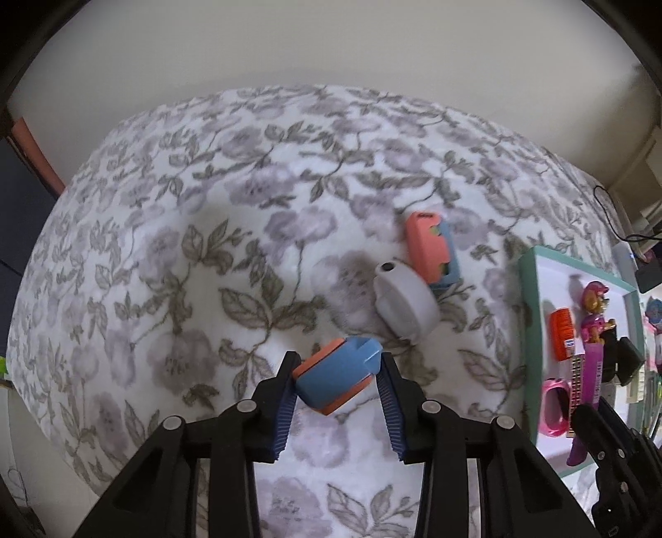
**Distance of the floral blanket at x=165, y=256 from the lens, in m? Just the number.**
0.219

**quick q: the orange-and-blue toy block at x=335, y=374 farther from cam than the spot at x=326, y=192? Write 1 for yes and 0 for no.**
0

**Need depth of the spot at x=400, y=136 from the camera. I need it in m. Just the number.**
0.285

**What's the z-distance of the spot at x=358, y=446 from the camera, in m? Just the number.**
0.164

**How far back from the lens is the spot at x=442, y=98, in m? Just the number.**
0.326

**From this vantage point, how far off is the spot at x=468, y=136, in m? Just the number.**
0.296

